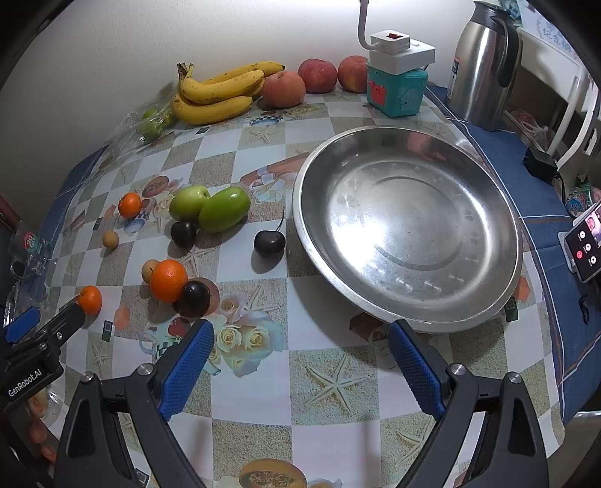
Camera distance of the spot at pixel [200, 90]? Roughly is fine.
The spot at pixel [200, 90] sits about 0.30 metres away.
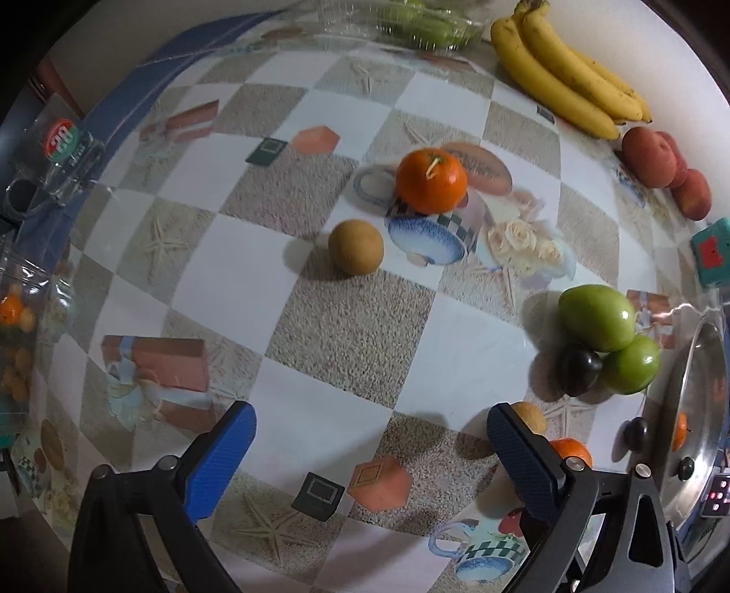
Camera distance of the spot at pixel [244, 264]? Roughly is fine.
The spot at pixel [244, 264] sits about 0.14 metres away.
